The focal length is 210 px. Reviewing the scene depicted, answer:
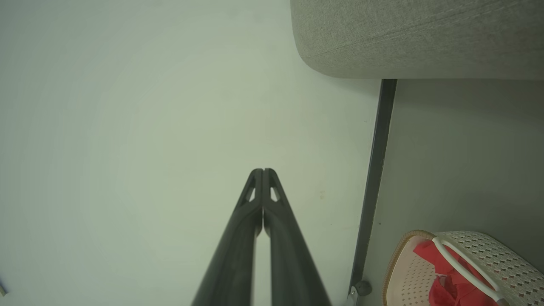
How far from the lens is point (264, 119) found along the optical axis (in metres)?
0.548

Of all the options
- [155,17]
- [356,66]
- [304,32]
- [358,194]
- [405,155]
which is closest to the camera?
[356,66]

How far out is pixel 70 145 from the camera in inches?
19.04

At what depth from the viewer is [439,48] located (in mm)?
154

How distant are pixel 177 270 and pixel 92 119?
20.34 inches

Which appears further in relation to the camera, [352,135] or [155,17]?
[352,135]

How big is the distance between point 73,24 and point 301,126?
1.810 ft

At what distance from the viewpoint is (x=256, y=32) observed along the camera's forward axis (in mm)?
466

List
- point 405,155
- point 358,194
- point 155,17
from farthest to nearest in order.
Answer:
point 358,194 → point 405,155 → point 155,17

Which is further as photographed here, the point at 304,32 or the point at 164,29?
the point at 164,29

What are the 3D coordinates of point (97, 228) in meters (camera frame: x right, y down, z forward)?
(-0.511, 0.172, 0.578)

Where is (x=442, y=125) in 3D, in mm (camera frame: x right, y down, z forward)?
(373, -97, 450)

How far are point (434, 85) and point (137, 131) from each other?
0.707 meters

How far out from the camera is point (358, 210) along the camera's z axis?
28.49 inches

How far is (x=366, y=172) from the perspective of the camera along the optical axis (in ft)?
2.202

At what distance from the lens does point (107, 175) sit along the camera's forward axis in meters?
0.529

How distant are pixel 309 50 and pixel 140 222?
2.059 feet

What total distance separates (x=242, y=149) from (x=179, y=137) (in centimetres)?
16.5

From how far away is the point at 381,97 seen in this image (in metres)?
0.580

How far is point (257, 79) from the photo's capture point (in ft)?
1.663

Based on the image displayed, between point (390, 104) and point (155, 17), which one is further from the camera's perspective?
point (390, 104)

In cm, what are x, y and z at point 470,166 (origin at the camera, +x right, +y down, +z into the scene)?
(39.3, -0.5, 40.2)

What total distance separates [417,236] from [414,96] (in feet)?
1.117
